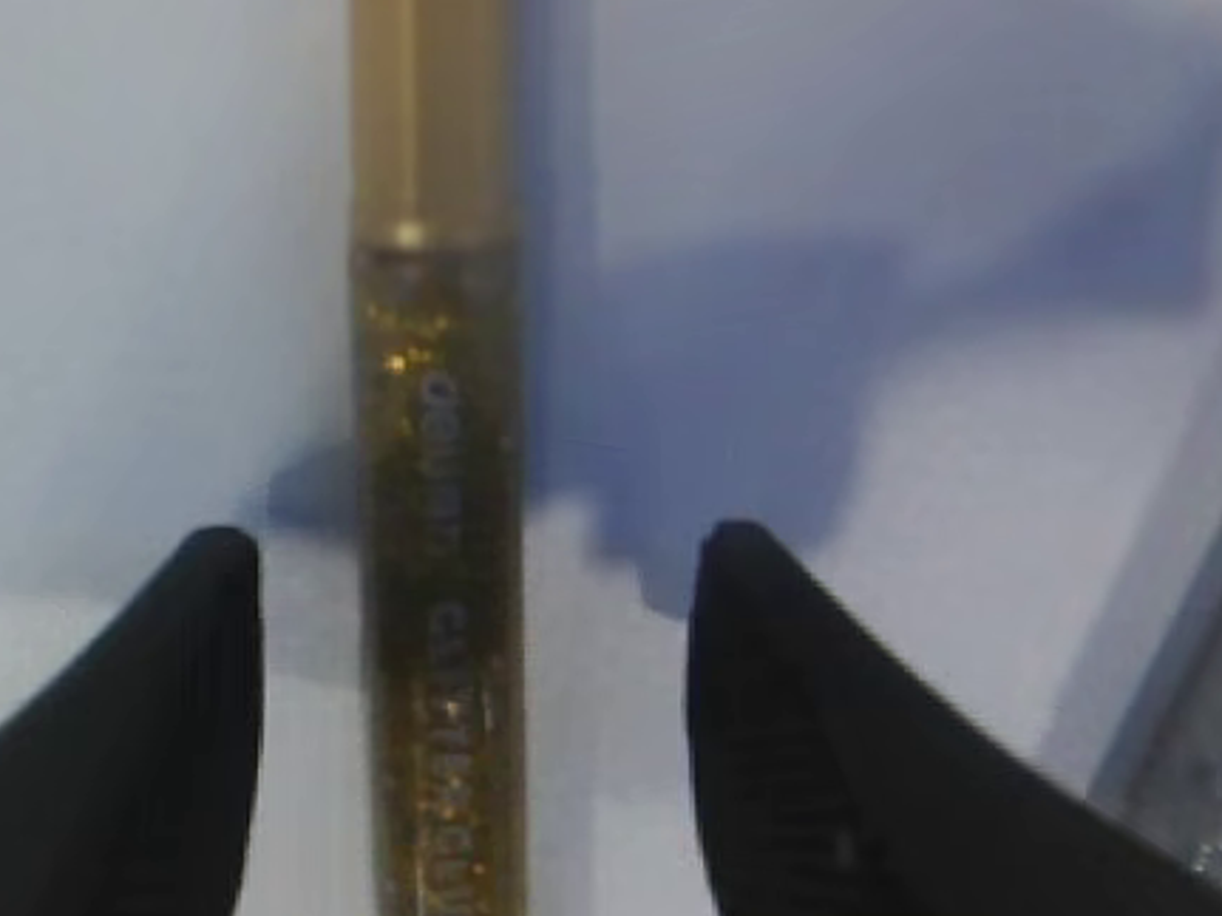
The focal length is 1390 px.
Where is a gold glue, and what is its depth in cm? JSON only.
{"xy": [432, 472], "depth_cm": 11.7}
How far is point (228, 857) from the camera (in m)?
0.105
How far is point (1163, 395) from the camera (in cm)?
13.0
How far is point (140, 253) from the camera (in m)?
0.122
